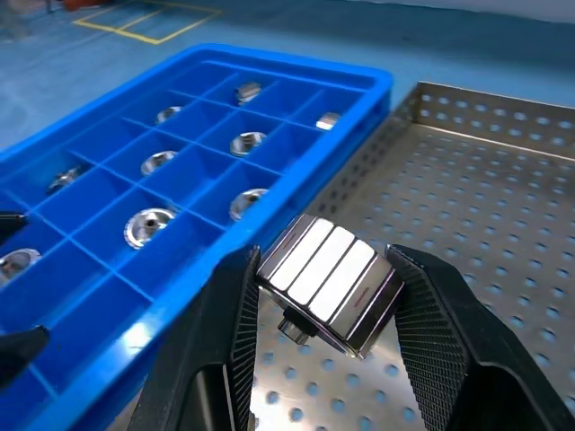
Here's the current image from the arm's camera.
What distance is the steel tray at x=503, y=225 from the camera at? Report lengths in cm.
About 26.0 cm.
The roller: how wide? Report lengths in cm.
About 3.4 cm.
